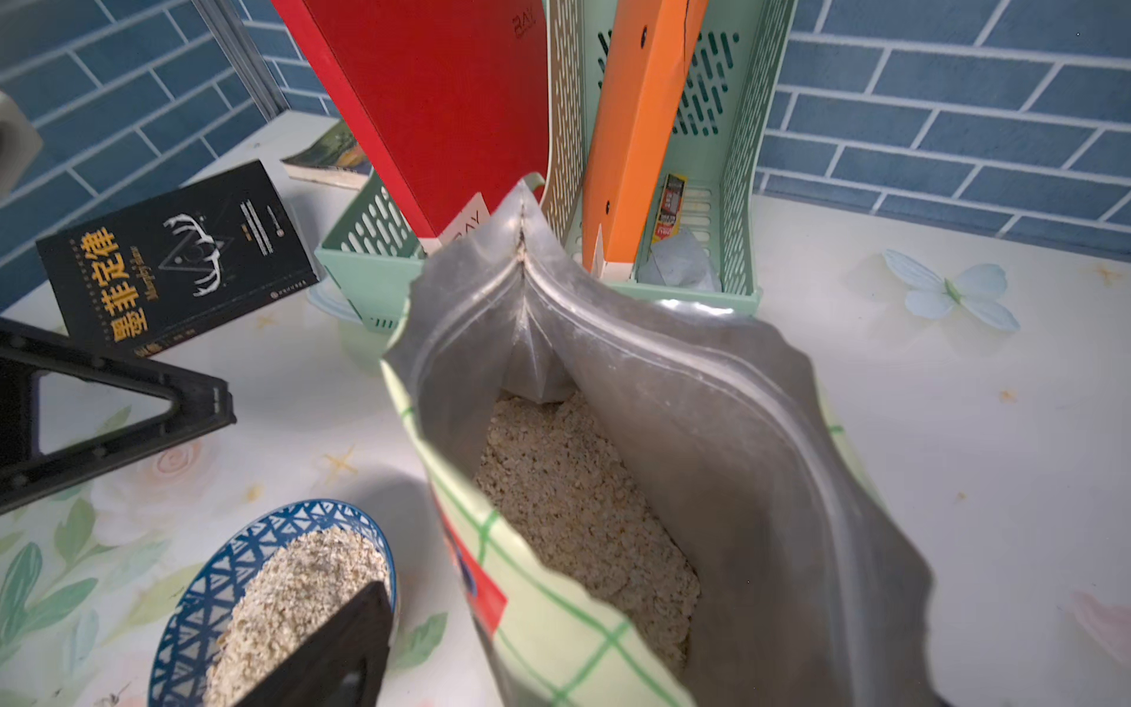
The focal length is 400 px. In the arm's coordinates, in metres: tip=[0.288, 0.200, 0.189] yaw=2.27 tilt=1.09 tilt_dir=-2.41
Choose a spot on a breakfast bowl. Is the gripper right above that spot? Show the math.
Breakfast bowl: at (246, 545)
Spot straight below the gripper: (573, 593)
Offset right in the image ≈ -0.201 m
Offset up in the image ≈ 0.039 m
Image right, in the arm's axes = (cos(yaw), sin(yaw)) = (cos(2.27), sin(2.27)) = (-0.644, 0.765)
Image up, in the arm's axes = (-sin(yaw), cos(yaw)) = (-0.765, -0.644)
Move = offset right · image right + offset up · image up = -0.201 · (-0.644, 0.765) + 0.039 · (-0.765, -0.644) = (0.100, -0.179) m
New position = tip + move = (0.288, 0.200) + (0.100, -0.179) = (0.388, 0.021) m
Length of the move = √(0.100² + (-0.179)²) = 0.205 m
Lined up (within 0.02 m)? 0.205 ≥ 0.02, so no
